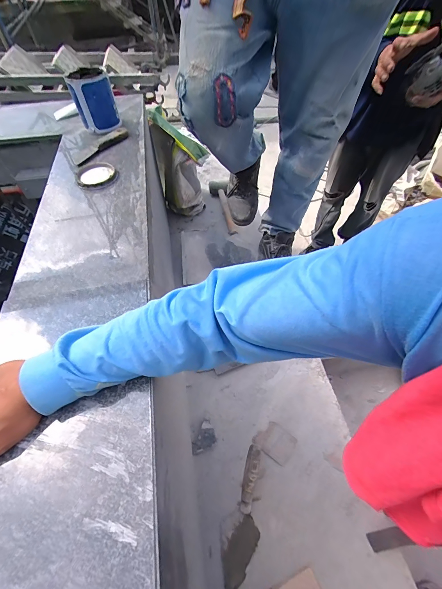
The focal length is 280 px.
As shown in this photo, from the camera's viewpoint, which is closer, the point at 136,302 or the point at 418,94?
the point at 136,302

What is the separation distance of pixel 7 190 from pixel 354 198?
2.162 m

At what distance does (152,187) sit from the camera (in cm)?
113.0

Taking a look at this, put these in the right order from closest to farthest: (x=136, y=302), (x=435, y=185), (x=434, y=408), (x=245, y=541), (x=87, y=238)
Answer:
(x=434, y=408) < (x=136, y=302) < (x=87, y=238) < (x=245, y=541) < (x=435, y=185)

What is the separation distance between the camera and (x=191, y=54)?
0.459 meters

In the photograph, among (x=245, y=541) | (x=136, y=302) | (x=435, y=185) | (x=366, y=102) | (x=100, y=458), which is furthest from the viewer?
(x=435, y=185)

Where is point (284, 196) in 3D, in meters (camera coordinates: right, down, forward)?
(0.176, -0.275, 0.792)

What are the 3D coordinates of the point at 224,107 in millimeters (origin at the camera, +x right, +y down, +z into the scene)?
(6, -326, 492)

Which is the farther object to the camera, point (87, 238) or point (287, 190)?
point (287, 190)

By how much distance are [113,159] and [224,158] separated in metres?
0.270

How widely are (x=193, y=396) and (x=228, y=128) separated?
0.642m

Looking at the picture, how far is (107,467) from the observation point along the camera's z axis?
303mm

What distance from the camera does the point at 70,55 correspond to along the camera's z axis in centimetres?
211.5

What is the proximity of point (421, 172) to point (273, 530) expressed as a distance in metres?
2.400

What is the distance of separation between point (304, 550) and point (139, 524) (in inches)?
20.64

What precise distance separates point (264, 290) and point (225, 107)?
15.13 inches

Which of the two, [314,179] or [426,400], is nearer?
[426,400]

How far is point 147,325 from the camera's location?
12.75 inches

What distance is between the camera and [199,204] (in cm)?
125.2

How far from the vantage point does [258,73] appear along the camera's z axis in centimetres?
50.9

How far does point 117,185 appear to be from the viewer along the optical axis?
625mm

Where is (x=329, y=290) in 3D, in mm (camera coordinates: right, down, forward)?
(88, -3, 229)

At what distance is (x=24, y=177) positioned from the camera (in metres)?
0.868
